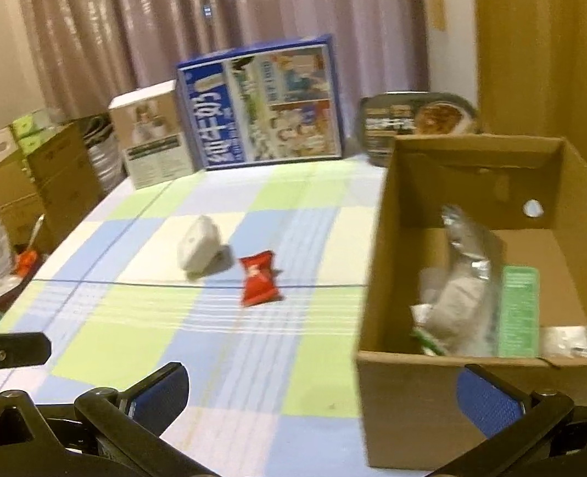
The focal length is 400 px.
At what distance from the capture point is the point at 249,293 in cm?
46.4

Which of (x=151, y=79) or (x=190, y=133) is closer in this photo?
(x=190, y=133)

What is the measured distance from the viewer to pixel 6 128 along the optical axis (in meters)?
1.42

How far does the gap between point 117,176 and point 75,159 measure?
296mm

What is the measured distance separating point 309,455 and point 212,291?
10.10 inches

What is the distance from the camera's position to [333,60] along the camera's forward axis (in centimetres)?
64.7

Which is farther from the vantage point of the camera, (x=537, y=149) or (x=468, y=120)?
(x=468, y=120)

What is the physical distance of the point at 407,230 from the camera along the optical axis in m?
0.52

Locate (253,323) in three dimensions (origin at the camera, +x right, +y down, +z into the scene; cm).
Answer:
(-4.3, 9.0, 43.5)

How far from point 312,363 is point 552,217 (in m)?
0.36

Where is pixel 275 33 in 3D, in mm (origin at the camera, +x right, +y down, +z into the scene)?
(-81, -826, 1509)

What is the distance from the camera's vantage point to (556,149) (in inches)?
15.81

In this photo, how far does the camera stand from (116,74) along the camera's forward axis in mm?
1618

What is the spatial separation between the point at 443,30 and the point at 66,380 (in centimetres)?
115.5

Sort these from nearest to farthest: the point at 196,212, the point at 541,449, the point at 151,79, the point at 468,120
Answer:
the point at 541,449
the point at 468,120
the point at 196,212
the point at 151,79

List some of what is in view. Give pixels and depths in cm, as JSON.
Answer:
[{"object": "open cardboard box", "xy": [434, 383], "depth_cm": 19.6}, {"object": "packet", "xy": [260, 279], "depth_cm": 46.3}, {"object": "silver pouch", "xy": [465, 272], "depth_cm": 30.3}, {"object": "green carton", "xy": [519, 312], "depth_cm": 27.5}, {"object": "container", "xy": [197, 242], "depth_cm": 50.5}]

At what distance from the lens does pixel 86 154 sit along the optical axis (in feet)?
4.88

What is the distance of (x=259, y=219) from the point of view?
0.61 m
